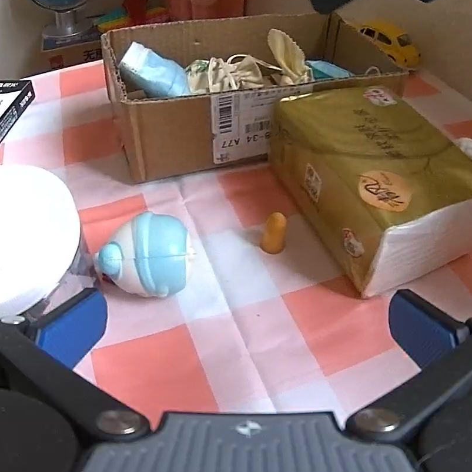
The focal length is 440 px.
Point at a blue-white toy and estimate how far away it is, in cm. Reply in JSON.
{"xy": [150, 256], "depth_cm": 21.6}
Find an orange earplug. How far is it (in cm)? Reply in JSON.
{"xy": [274, 233], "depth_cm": 26.1}
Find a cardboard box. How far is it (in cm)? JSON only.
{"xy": [171, 141], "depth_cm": 29.4}
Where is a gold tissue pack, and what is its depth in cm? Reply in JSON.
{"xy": [377, 177], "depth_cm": 23.1}
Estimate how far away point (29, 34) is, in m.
1.11
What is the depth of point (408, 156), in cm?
24.7
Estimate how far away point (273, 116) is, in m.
0.30
